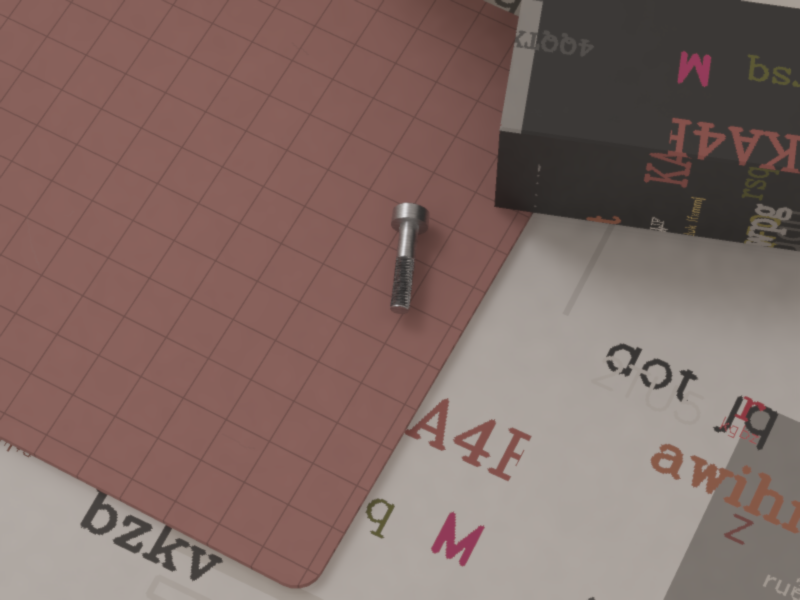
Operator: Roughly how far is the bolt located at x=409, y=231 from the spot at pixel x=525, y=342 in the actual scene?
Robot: About 48 millimeters, straight-line.
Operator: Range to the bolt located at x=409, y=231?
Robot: Close to 735 millimeters.
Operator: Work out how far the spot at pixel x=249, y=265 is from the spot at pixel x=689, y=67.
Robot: Somewhere around 145 millimeters.
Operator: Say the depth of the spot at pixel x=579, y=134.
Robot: Somewhere near 705 millimeters.
